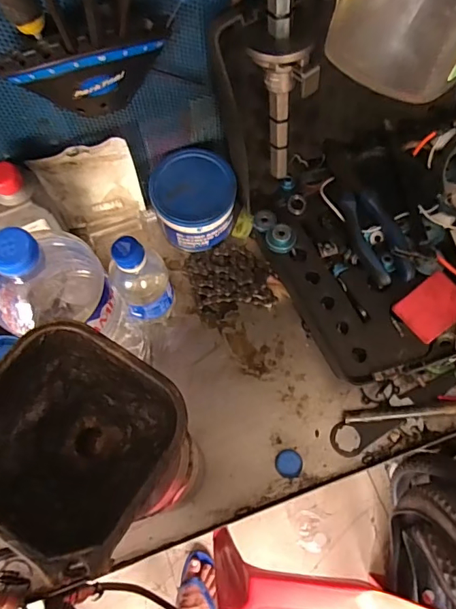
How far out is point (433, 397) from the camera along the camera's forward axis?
55.5cm

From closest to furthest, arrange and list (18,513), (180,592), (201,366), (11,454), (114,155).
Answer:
(18,513), (11,454), (114,155), (201,366), (180,592)

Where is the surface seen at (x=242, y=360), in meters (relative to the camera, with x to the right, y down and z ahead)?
(0.018, 0.069, 0.582)

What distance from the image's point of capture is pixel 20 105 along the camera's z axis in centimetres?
44.7

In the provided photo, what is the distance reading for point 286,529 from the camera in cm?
126.7

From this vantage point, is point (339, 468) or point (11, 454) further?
point (339, 468)

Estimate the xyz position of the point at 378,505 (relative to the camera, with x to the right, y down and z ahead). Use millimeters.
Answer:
(412, 553, 1282)

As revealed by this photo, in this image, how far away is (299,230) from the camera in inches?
23.57

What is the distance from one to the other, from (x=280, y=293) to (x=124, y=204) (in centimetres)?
23.9

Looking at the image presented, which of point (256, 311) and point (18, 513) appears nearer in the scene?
point (18, 513)

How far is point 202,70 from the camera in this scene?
19.05 inches

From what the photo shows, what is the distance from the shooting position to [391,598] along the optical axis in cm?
82.0

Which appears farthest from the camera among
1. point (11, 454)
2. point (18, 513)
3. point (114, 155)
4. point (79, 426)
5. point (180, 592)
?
point (180, 592)

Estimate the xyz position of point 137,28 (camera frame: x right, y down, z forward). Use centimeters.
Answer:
(-7.2, -22.0, 37.2)

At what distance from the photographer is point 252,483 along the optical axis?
1.761ft

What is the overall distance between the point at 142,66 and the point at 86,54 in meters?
0.064

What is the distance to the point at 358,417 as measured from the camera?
1.771 feet

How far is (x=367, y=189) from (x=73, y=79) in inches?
13.94

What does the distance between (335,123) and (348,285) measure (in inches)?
7.88

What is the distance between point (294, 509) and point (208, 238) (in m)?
0.970

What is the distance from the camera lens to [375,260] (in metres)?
0.555

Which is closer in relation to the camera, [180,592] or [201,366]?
[201,366]

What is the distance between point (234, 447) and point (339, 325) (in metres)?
0.191
